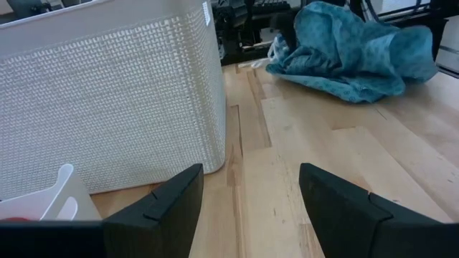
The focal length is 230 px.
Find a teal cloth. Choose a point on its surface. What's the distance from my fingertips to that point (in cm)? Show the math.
Where the fingertips would meet: pixel (253, 171), depth ≈ 11.0 cm
Teal cloth: pixel (356, 59), depth ≈ 38.0 cm
Ahead = object depth − fingertip depth = 38.0 − 11.0 = 27.0 cm
Right of the fingertips ≈ 19.5 cm
Down from the fingertips ≈ -13.7 cm
Straight-line distance = √(ahead² + right² + down²) = √(27.0² + 19.5² + (-13.7)²) = 36.0 cm
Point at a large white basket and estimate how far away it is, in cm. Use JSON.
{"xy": [112, 93], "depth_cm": 25.3}
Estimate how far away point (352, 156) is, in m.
0.286
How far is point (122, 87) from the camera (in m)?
0.249
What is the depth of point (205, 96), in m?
0.264
